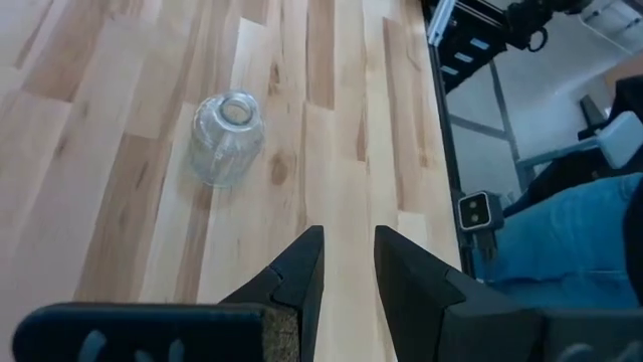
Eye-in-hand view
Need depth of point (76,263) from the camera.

9.9in.

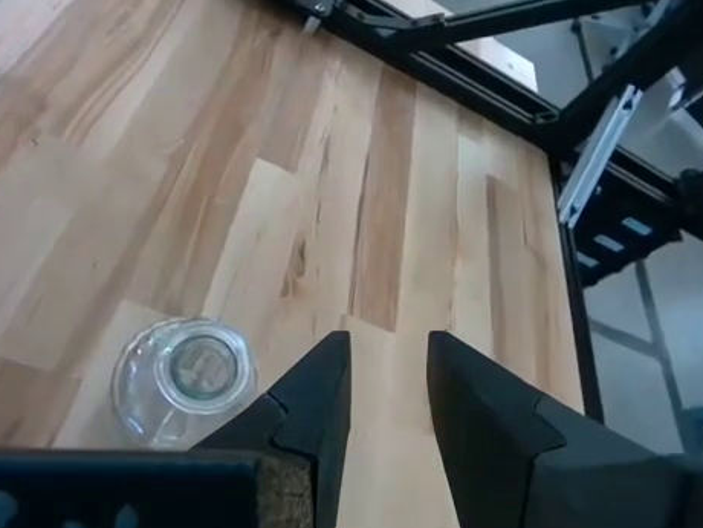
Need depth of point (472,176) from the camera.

19.6in.

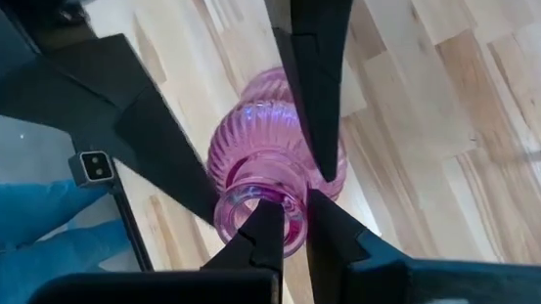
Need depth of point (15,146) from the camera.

66.1in.

